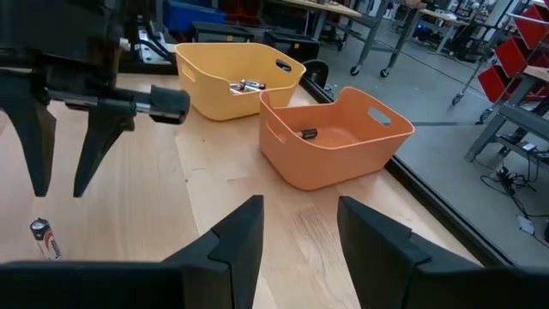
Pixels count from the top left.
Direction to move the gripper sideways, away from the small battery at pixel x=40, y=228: right.
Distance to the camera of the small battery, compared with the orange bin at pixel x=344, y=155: closer.
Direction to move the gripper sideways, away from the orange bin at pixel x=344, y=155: left.
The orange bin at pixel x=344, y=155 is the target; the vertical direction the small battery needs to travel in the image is up.
